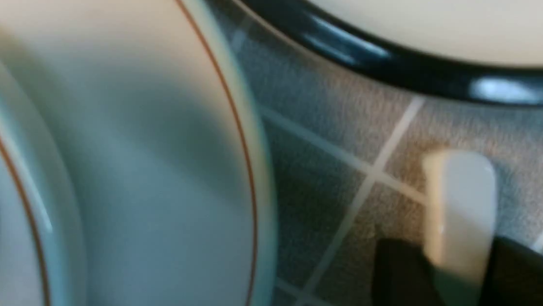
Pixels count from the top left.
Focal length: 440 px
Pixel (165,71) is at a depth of ninety-nine millimetres.
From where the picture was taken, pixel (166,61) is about ninety-nine millimetres away.
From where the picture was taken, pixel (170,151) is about one hundred three millimetres away.
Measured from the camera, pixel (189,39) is ninety-six millimetres away.
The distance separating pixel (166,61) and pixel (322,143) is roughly forty-four millimetres.
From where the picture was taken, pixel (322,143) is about one hundred fifteen millimetres away.
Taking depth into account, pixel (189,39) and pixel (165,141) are twenty-four millimetres apart.
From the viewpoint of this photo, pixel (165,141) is one hundred three millimetres away.
